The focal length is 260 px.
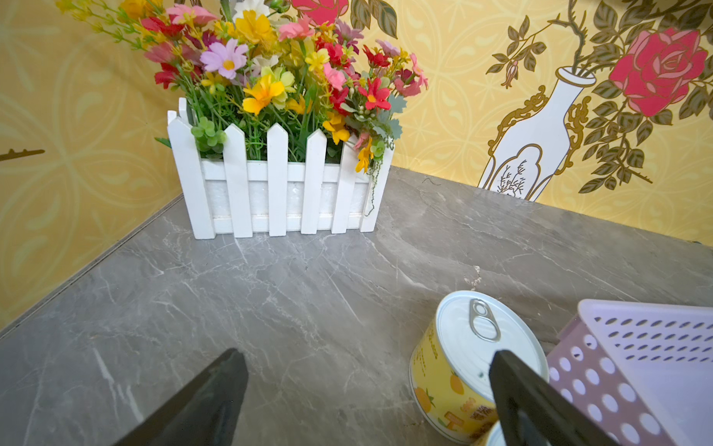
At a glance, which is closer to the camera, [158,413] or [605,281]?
[158,413]

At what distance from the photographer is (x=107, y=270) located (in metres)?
0.23

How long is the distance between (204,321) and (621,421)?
287 mm

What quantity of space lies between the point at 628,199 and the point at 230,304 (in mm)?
706

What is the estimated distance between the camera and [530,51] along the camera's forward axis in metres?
0.40

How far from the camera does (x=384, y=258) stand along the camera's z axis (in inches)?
11.96

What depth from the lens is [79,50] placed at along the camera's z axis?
9.14 inches

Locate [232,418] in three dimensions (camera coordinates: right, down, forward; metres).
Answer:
(-0.043, 0.064, 0.093)

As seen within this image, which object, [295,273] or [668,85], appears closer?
[295,273]

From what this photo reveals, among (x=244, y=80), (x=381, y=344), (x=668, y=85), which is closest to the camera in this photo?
(x=244, y=80)

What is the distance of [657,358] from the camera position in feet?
0.77

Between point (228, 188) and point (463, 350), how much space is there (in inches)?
9.22

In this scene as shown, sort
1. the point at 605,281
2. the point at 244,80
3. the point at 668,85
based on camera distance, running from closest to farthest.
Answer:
the point at 244,80 → the point at 605,281 → the point at 668,85

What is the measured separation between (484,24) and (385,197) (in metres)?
0.29

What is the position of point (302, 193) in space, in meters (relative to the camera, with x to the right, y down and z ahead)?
(-0.057, -0.030, 0.278)

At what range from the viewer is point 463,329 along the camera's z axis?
178 millimetres

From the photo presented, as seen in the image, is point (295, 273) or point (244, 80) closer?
point (244, 80)

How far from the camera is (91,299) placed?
0.21m

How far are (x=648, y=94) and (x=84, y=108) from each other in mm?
751

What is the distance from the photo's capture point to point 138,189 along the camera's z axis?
32.2 centimetres

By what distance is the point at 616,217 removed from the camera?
0.51m

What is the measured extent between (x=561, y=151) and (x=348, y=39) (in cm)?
44.5

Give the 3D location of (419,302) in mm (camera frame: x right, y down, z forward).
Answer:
(65, 76, 264)
